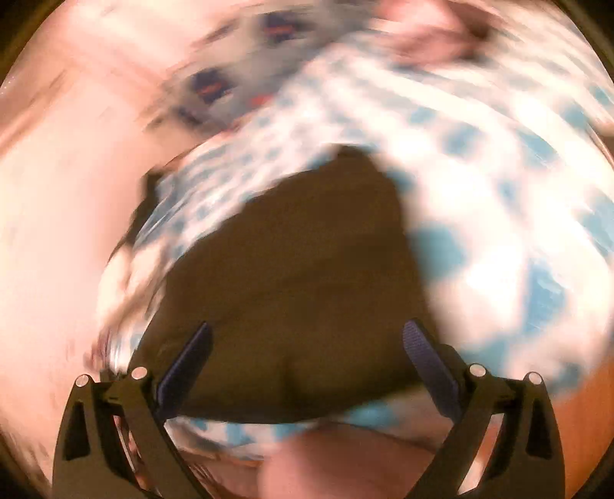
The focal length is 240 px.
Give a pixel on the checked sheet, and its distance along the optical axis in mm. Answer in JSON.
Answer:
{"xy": [499, 230], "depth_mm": 167}

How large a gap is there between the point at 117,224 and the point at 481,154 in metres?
1.381

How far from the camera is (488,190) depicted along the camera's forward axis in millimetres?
187

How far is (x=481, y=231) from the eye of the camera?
0.590 feet

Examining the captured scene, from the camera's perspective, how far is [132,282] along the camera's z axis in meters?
0.559

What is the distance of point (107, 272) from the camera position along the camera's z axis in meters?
0.611

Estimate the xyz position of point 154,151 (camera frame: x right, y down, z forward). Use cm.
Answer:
(-97.5, -66.1, 114.9)

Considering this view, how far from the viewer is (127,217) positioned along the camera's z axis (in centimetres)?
97.5

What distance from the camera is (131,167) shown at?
3.494 ft

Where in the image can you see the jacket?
[299,276]

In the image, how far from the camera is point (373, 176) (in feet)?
0.972

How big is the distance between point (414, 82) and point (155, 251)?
886mm

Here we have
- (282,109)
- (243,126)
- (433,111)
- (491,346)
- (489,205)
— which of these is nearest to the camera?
(491,346)

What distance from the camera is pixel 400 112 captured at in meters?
0.335

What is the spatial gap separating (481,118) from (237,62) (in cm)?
106.3

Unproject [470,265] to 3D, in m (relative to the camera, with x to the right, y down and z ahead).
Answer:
(0.146, 0.008, 0.176)

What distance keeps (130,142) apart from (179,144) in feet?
1.192

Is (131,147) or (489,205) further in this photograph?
(131,147)

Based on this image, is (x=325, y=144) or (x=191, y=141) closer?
(x=325, y=144)
